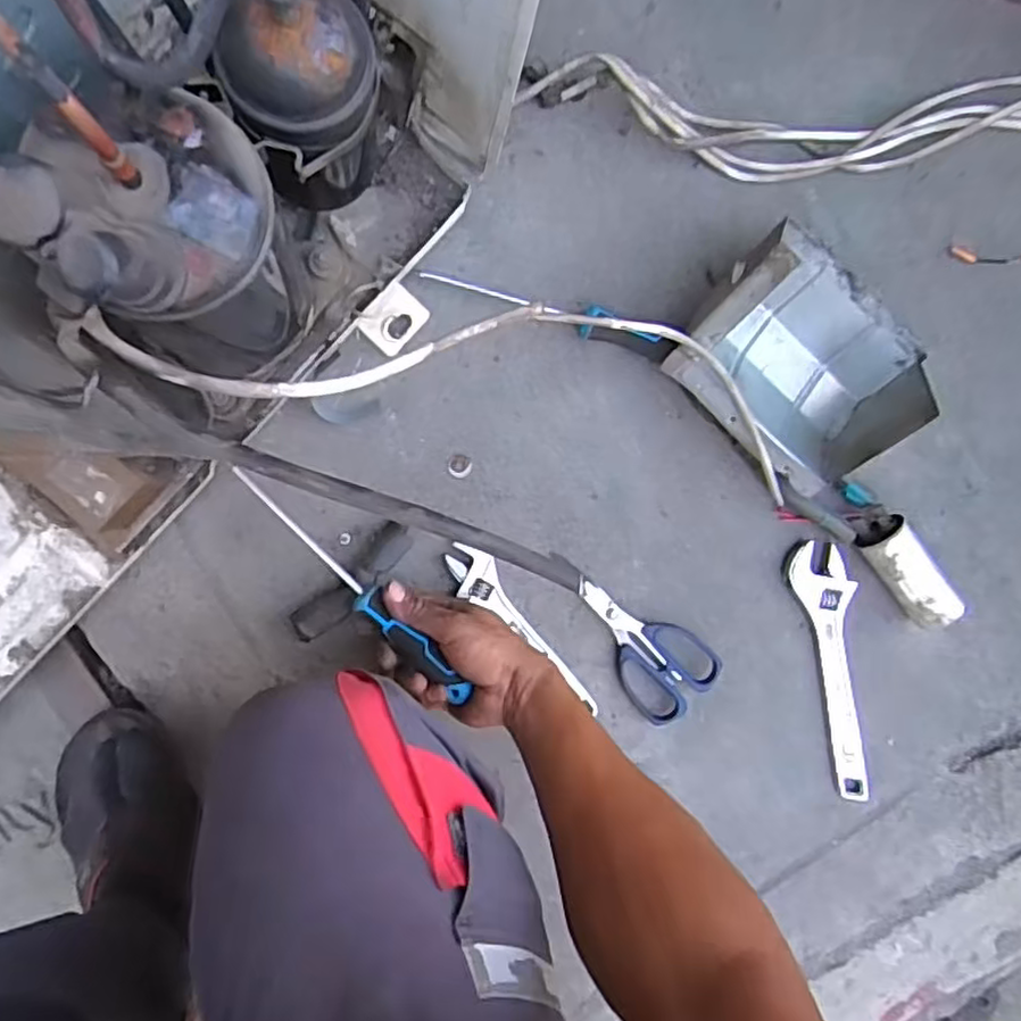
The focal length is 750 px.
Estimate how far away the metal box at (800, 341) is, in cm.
62.1
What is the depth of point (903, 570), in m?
0.648
